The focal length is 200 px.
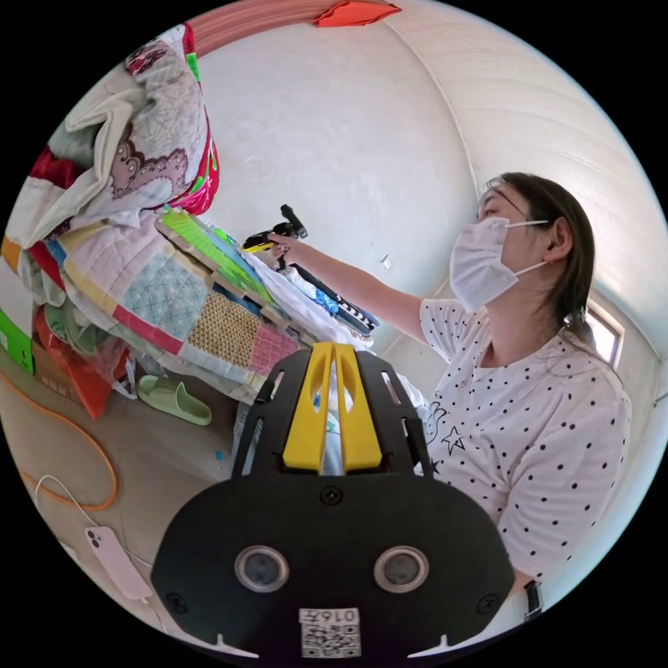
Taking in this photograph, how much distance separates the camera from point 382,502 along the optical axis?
0.140 feet

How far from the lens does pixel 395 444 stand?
6.4 centimetres

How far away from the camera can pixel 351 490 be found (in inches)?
1.81

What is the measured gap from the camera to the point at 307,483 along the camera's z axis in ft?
0.156

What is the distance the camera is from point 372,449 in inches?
2.52

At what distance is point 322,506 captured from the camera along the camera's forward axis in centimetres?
4.2

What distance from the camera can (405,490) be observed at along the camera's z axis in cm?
4.5

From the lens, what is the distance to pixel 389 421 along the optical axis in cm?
7.3

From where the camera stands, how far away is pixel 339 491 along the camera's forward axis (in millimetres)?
46
